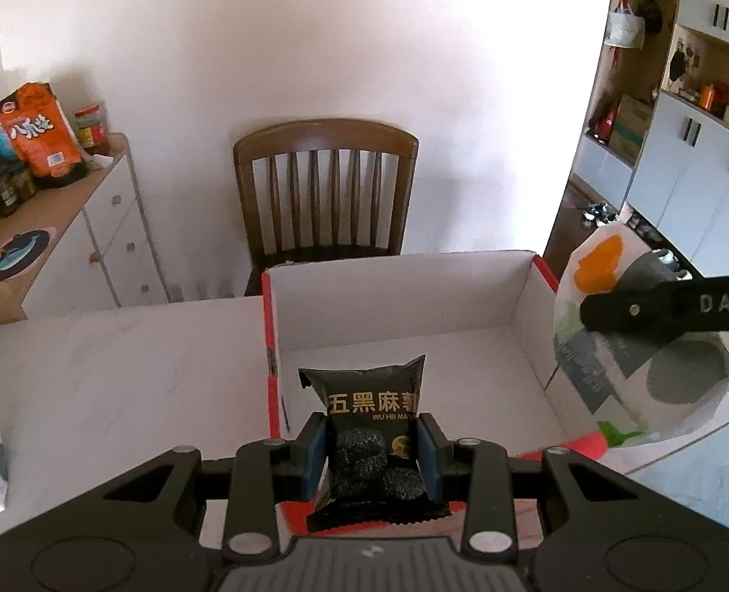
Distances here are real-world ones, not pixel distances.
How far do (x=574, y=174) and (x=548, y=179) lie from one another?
1911mm

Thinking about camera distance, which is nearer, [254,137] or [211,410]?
[211,410]

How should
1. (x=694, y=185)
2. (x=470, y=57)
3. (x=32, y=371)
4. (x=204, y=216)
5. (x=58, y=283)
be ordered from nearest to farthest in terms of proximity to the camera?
1. (x=32, y=371)
2. (x=58, y=283)
3. (x=470, y=57)
4. (x=204, y=216)
5. (x=694, y=185)

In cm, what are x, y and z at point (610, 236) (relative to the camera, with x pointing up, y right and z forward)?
(3.3, 12.7, 18.4)

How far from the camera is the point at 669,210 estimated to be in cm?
187.4

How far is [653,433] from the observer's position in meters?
0.143

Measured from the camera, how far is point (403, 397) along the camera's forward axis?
0.144 meters

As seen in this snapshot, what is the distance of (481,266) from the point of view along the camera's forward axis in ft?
1.328

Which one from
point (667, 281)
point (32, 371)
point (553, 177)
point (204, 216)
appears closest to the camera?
point (667, 281)

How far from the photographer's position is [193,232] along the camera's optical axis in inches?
43.40

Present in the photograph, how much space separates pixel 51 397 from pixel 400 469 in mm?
437

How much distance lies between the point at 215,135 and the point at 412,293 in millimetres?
789

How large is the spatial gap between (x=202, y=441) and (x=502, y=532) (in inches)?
13.63

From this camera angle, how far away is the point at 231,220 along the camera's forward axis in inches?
43.57

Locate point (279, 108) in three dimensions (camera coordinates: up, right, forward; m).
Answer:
(0.465, -0.208, 0.925)

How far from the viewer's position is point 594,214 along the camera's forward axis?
7.530 ft

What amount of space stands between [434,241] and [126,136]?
37.60 inches

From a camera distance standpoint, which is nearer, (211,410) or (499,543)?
(499,543)

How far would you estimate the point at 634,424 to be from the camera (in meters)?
0.151

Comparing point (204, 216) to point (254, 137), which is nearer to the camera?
point (254, 137)

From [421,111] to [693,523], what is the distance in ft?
3.541

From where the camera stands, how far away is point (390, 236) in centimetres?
113.6

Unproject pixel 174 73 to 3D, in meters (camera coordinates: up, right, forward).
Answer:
(0.541, -0.453, 0.801)
